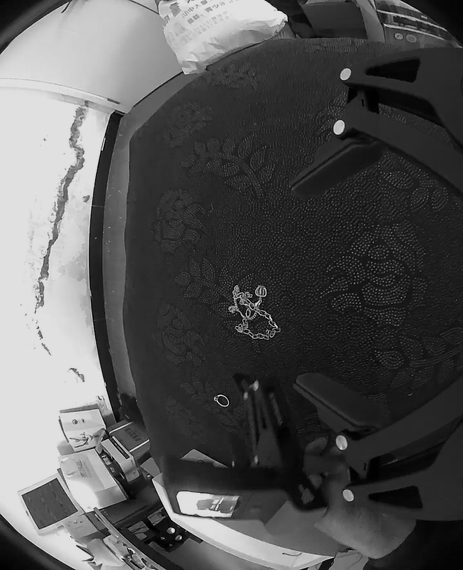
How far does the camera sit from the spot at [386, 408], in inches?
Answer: The spot at [386, 408] sits about 6.1 in away.
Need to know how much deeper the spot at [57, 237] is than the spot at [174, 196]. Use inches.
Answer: 29.4 in.
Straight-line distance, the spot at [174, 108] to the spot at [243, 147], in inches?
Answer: Approximately 7.6 in.
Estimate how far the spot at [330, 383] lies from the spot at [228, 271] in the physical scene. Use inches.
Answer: About 6.8 in, straight-line.
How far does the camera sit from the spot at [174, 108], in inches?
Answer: The camera is 11.0 in from the spot at [174, 108].
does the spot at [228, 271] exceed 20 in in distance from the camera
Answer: No
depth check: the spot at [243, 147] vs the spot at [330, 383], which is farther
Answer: The spot at [243, 147] is deeper.
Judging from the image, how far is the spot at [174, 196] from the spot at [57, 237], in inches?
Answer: Straight line: 50.8 in.
